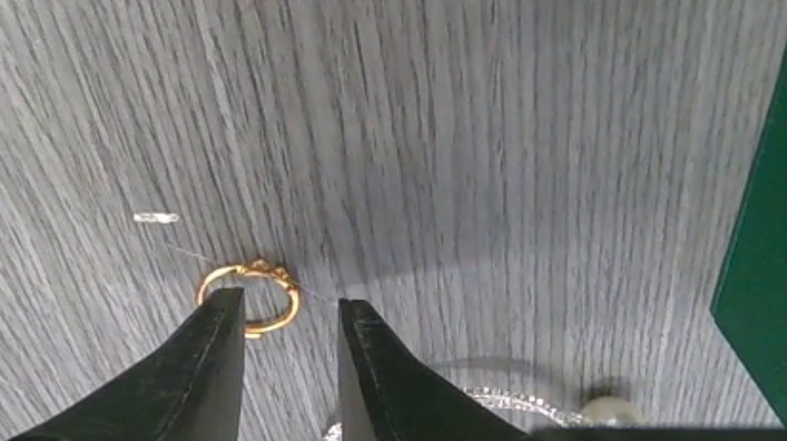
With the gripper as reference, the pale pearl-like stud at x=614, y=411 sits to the right.
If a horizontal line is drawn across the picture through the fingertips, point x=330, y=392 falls below it.
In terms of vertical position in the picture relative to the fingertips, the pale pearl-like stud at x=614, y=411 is further down.
